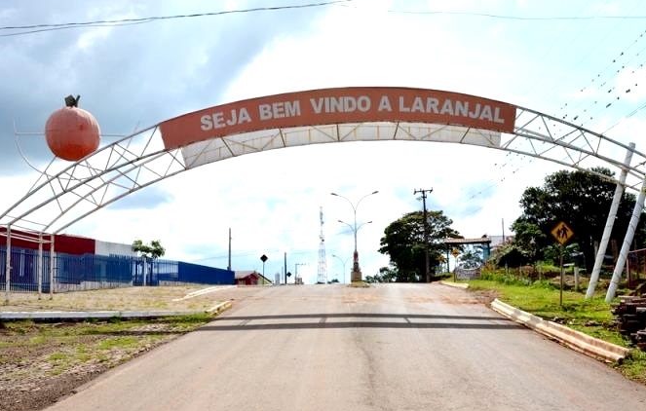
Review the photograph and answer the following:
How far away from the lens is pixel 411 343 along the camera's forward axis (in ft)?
43.8

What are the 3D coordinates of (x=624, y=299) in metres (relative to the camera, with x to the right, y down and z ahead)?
(6.79, 2.12, 14.75)

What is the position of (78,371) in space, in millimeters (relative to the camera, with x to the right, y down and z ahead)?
(-4095, 2782, 10962)

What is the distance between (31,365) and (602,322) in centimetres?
1299

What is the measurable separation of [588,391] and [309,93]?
520 inches

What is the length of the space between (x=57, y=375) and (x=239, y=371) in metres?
2.99

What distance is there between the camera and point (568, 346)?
45.0 ft

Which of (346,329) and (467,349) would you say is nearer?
(467,349)

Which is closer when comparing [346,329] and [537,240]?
[346,329]

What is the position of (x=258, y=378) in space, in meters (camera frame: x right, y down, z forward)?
(-0.96, 2.59, 9.80)

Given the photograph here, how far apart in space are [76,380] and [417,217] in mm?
71220

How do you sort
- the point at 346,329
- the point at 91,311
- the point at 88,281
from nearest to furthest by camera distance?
the point at 346,329 < the point at 91,311 < the point at 88,281

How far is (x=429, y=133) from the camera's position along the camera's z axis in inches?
866

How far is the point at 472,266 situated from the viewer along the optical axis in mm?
60673

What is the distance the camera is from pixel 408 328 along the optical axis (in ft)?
51.7

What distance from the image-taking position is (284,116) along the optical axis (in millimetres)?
20242

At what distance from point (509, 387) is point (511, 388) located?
0.06 m

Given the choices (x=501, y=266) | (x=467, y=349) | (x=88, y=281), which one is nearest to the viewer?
(x=467, y=349)

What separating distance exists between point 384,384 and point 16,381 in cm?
571

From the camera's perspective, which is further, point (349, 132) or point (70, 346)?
point (349, 132)

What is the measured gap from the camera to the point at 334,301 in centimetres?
2323

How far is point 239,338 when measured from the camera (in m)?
14.5

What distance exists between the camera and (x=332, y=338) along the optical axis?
1405 centimetres
